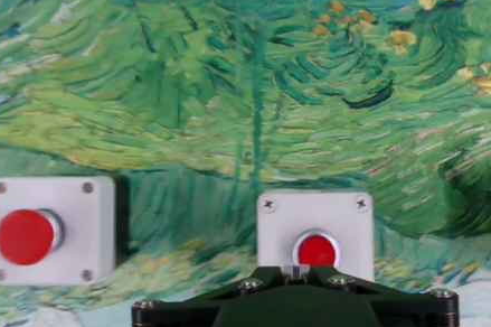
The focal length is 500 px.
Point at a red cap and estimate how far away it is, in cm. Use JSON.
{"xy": [24, 233], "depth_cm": 31.0}
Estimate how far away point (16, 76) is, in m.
0.407
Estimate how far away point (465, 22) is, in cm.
41.1
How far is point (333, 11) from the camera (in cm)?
41.0
